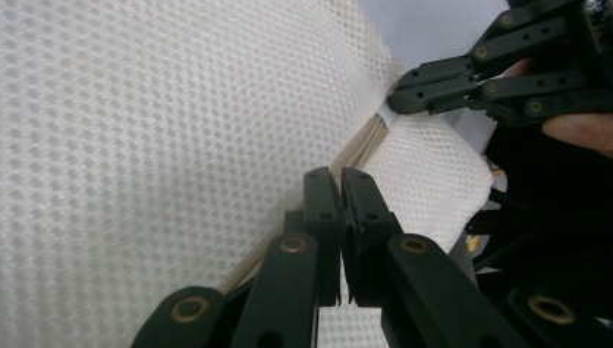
Query: Distance of point (274, 156) from the lens? Answer in a sentence.
Result: The photo places point (274, 156) at a depth of 13cm.
Query: Estimate how far from the lens point (472, 140) is. Answer in a sentence.
Result: From the lens, point (472, 140) is about 24cm away.
Query: Answer this for the image: point (76, 68) closer to the camera than point (269, 96)? Write 1 for yes and 0 for no.
Result: 1
Query: Based on this photo, what's the distance between point (472, 140) and point (76, 68)? Answer in a sentence.
Result: Going straight from point (472, 140) to point (76, 68) covers 24cm.
Query: distance camera point (229, 196)
Answer in a sentence.
Result: The distance from the camera to point (229, 196) is 12cm.
Query: Range to point (32, 84)? Answer in a sentence.
Result: From the viewpoint of this photo, point (32, 84) is 9cm away.
Query: Next, the distance between point (274, 156) and point (32, 84). Answer in a sentence.
Result: Measured point to point, point (274, 156) and point (32, 84) are 8cm apart.
